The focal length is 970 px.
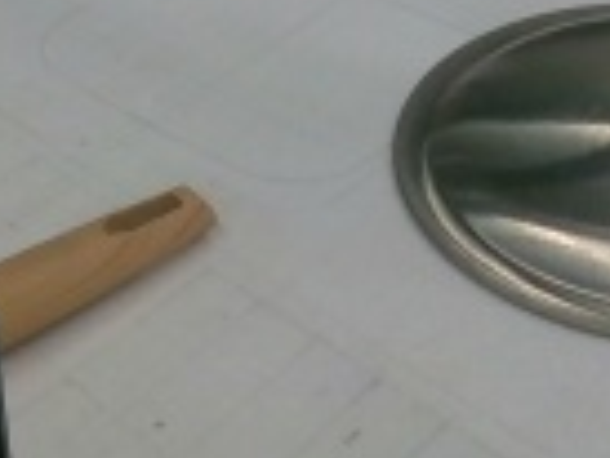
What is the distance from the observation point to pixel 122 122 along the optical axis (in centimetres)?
30.9

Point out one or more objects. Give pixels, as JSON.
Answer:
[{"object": "ladle", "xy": [2, 300]}]

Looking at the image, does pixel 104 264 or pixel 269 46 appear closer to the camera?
pixel 104 264

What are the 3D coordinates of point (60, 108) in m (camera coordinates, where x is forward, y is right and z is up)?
(0.318, -0.080, 0.039)

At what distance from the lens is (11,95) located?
1.072 feet

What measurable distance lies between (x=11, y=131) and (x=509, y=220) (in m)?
0.160

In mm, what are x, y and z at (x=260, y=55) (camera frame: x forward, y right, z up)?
(330, -15, 57)

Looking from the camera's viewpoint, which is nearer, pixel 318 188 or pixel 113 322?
pixel 113 322

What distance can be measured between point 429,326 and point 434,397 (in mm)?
22

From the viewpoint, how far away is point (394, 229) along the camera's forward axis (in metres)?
0.261

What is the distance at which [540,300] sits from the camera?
0.768ft

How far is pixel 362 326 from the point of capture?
9.28 inches

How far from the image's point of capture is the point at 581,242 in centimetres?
24.3

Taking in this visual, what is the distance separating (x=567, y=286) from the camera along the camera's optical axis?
234 mm

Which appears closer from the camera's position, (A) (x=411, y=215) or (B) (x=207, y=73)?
(A) (x=411, y=215)

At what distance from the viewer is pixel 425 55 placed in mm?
321

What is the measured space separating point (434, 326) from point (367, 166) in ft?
0.211

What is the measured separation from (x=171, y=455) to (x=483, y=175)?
11.5cm
